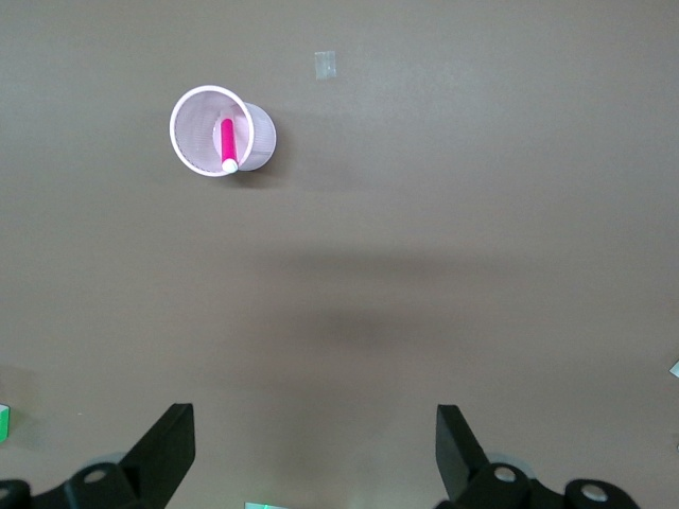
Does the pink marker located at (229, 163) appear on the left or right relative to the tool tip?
Pretty sure it's left.
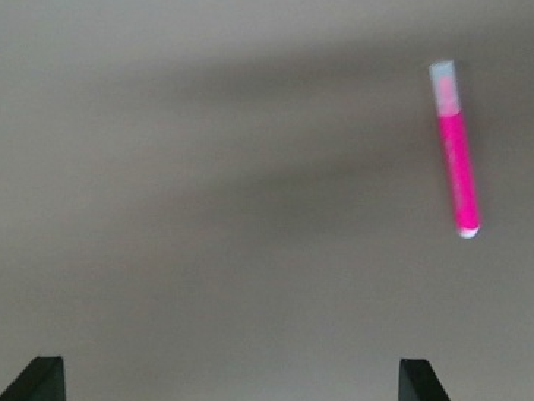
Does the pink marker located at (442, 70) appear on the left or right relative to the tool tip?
Pretty sure it's right.
